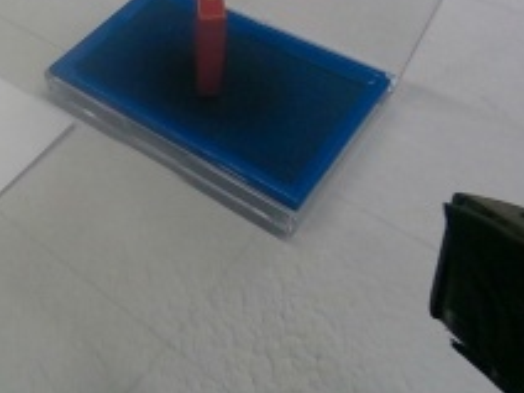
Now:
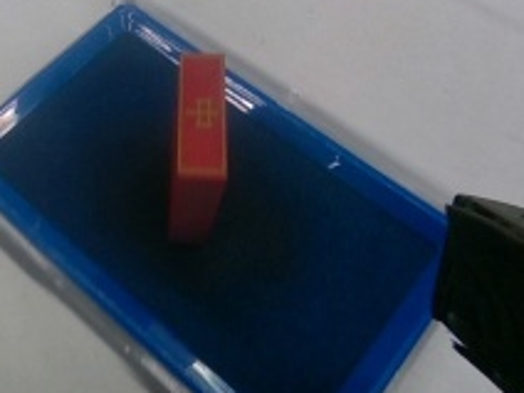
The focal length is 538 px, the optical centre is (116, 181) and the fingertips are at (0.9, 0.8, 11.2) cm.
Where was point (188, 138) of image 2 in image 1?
[203, 5]
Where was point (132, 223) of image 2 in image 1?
[173, 88]
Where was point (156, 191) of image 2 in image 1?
[186, 69]
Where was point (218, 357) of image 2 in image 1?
[233, 147]
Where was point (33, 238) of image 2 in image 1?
[111, 102]
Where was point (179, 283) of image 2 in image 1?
[205, 114]
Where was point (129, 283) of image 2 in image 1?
[175, 117]
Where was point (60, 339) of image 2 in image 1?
[134, 168]
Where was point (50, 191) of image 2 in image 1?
[119, 78]
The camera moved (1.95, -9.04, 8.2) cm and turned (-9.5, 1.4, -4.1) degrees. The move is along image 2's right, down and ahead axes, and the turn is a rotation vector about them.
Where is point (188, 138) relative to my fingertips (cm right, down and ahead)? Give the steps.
Match in image 1: (203, 5)
Lens distortion: small
Without the rotation = (203, 5) rotated by (9.5, -1.4, 4.1) degrees = (212, -92)
Shift in y = -92 − 138 = -230 px
Pixels from centre = -92 − 181 = -273 px
Depth = (focal length × move down − pixels from centre × move ahead) ÷ shift = (538 × (-9.04) − (-273) × 8.2) ÷ (-230) = (-4863.52 − (-2238.6)) ÷ (-230) = -2624.92 ÷ (-230) = 11.4 cm
Right of the camera = (x − centre x) × depth ÷ focal length = (188 − 116) × 11.4 ÷ 538 = 1.5 cm
Down from the camera = (y − centre y) × depth ÷ focal length = (138 − 181) × 11.4 ÷ 538 = -0.9 cm
Offset = (right, down, depth) − fingertips = (1.5, -0.9, 11.4) − (0.9, 0.8, 11.2) = (0.6, -1.7, 0.2) cm
Would the fingertips close on that exact spot? maybe
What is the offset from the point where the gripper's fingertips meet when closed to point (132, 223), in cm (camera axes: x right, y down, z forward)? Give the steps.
Match in image 1: (173, 88)
Lens distortion: small
Without the rotation = (173, 88) rotated by (9.5, -1.4, 4.1) degrees = (172, -3)
Shift in y = -3 − 223 = -226 px
Pixels from centre = -3 − 181 = -184 px
Depth = (focal length × move down − pixels from centre × move ahead) ÷ shift = (538 × (-9.04) − (-184) × 8.2) ÷ (-226) = (-4863.52 − (-1508.8)) ÷ (-226) = -3354.72 ÷ (-226) = 14.8 cm
Right of the camera = (x − centre x) × depth ÷ focal length = (132 − 116) × 14.8 ÷ 538 = 0.4 cm
Down from the camera = (y − centre y) × depth ÷ focal length = (223 − 181) × 14.8 ÷ 538 = 1.2 cm
Offset = (right, down, depth) − fingertips = (0.4, 1.2, 14.8) − (0.9, 0.8, 11.2) = (-0.5, 0.4, 3.6) cm
Would the fingertips close on that exact spot? no
